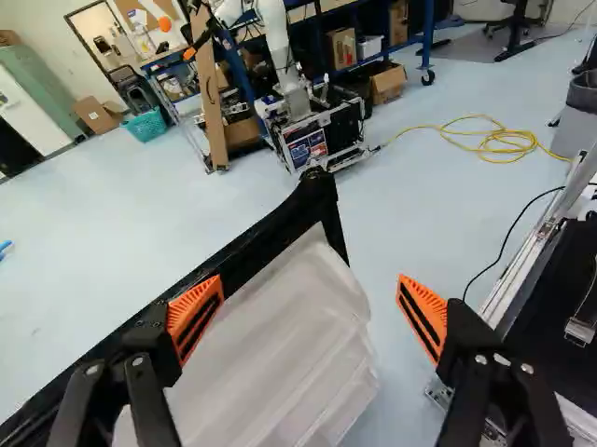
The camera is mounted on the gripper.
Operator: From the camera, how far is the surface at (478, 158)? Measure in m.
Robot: Estimated at 1.362 m.
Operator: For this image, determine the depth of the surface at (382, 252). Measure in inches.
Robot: Around 43.0 in.
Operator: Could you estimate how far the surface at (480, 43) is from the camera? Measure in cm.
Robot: Depth: 272.6 cm.
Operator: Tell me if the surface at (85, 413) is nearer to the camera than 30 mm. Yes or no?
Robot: no
